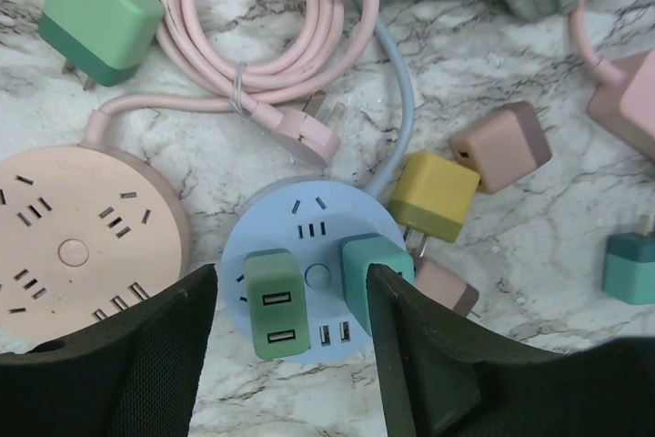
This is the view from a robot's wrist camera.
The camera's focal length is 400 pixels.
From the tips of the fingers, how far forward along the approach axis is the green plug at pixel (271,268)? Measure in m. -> ~0.018 m
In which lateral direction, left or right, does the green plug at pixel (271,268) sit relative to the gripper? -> left
